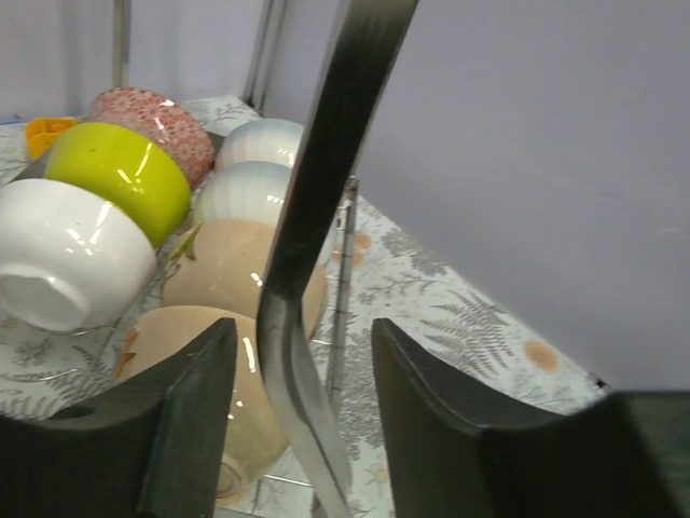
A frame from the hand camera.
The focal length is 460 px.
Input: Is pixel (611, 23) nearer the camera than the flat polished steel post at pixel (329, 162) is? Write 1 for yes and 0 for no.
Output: 0
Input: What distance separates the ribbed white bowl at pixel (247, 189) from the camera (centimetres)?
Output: Looks like 32.6 cm.
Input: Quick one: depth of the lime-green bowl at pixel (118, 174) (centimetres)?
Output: Around 31.0 cm.
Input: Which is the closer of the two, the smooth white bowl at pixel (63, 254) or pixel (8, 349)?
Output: The smooth white bowl at pixel (63, 254) is nearer.
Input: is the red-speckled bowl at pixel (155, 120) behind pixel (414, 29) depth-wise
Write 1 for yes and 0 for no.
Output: 0
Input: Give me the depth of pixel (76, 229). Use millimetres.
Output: Roughly 259 mm from the viewpoint.
